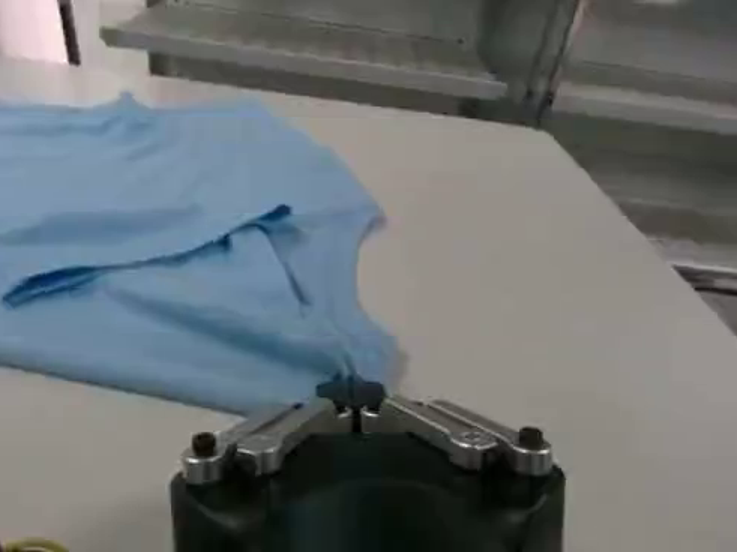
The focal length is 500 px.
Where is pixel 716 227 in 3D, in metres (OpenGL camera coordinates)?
(1.029, 0.144, -1.527)

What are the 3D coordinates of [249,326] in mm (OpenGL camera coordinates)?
(-60, -25, -247)

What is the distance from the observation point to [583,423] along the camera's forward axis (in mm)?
242

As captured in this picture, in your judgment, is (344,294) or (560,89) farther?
(560,89)

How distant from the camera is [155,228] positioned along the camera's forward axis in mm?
317

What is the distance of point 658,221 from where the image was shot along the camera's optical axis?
4.934 feet

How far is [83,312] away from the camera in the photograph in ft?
0.811

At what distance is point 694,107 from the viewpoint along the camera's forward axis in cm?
117.1

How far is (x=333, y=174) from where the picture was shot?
431 millimetres

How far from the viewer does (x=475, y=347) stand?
10.84 inches

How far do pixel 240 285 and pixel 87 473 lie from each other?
12.9 centimetres

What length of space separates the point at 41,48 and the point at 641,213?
201.2cm

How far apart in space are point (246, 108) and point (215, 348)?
13.90 inches

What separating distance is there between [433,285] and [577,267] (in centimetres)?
12.1

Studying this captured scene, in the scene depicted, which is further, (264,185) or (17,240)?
(264,185)

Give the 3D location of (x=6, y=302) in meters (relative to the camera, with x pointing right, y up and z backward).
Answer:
(-0.187, -0.013, -0.243)

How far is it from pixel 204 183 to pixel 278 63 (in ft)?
2.658

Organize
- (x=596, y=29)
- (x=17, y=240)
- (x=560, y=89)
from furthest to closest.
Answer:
1. (x=596, y=29)
2. (x=560, y=89)
3. (x=17, y=240)

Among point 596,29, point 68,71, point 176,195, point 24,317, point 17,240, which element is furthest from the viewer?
point 596,29

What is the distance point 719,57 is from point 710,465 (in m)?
1.570

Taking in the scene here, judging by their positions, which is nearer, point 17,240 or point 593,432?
point 593,432

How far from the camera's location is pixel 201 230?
12.73 inches

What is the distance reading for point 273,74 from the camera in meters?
1.393
